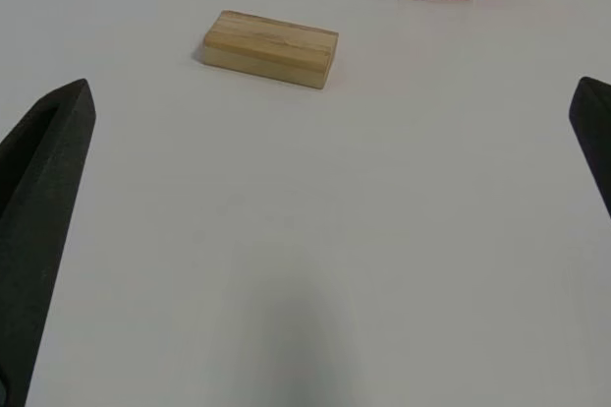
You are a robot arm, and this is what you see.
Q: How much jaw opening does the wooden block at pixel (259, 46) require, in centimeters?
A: 2.9
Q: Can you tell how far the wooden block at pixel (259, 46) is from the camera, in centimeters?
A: 30.1
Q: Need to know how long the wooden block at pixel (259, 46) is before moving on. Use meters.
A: 0.061
